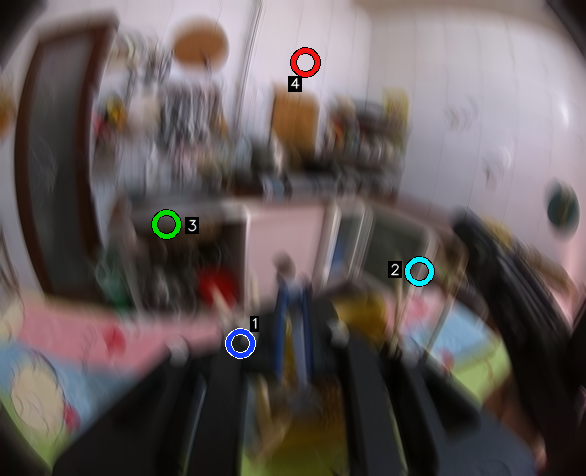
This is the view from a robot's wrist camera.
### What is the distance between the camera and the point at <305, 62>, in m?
1.41 meters

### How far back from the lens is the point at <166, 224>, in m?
0.84 meters

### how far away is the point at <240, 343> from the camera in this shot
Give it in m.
0.07 meters

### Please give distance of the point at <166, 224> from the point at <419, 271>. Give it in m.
1.41 meters

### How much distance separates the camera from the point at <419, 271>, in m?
1.25 meters

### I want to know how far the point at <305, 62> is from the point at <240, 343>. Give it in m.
1.92 meters

